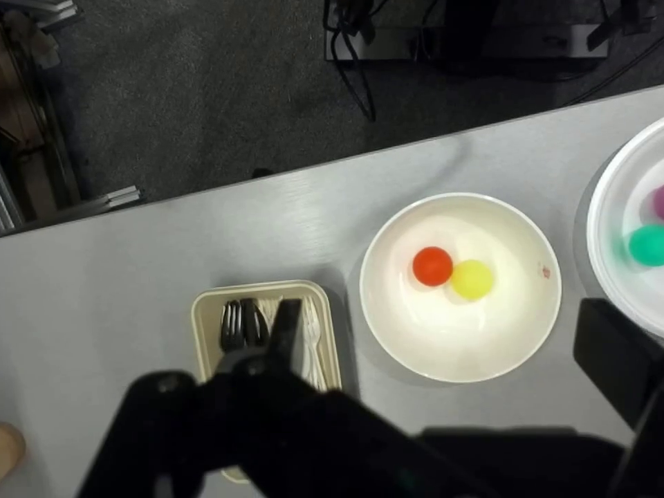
Q1. Is the white bowl near column 461, row 353 in front of point column 11, row 286, as seen from the camera?
A1. Yes.

Q2. Which is the far one, the yellow ball near column 474, row 280 or point column 79, row 317?
A2. Point column 79, row 317.

Q3. Is the green ball near column 654, row 245 at less than 30cm from the camera?
A3. No.

Q4. In this picture, how far from the camera is the orange-red ball near column 433, row 265?
A4. 49.2cm.

